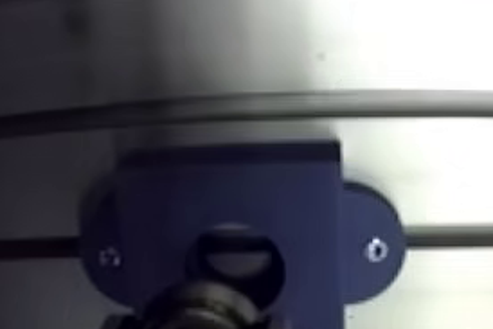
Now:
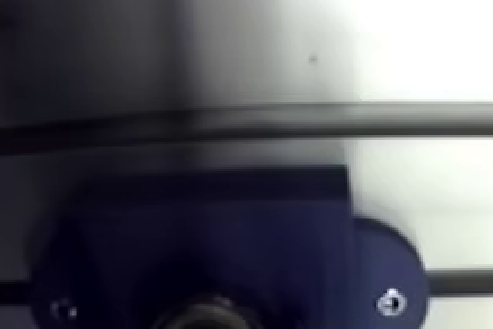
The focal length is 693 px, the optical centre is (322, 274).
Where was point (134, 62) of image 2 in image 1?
[179, 57]
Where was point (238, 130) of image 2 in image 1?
[257, 112]
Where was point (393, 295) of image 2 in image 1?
[377, 244]
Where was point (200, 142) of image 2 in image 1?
[226, 121]
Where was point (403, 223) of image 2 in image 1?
[385, 187]
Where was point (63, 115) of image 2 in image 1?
[121, 99]
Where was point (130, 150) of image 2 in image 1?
[174, 127]
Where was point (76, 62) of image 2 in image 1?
[133, 56]
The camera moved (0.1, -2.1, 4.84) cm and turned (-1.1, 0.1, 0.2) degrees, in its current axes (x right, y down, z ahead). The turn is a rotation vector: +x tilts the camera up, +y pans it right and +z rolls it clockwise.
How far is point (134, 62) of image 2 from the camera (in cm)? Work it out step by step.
Match in image 1: (179, 57)
Lens distortion: too large to triangulate
Depth ≈ 17.1 cm
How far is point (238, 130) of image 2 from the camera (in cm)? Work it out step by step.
Match in image 1: (257, 112)
Lens distortion: small
Corrected for the turn = (257, 112) rotated by (1.1, -0.1, -0.2) degrees = (255, 98)
Parallax in y = 98 - 130 = -32 px
Pixels from centre = 98 - 274 = -176 px
Depth = (focal length · move down - pixels from centre · move ahead) / parallax = (693 · (-2.1) - (-176) · 4.84) / (-32) = (-1455.3 - (-851.84)) / (-32) = -603.46 / (-32) = 18.9 cm
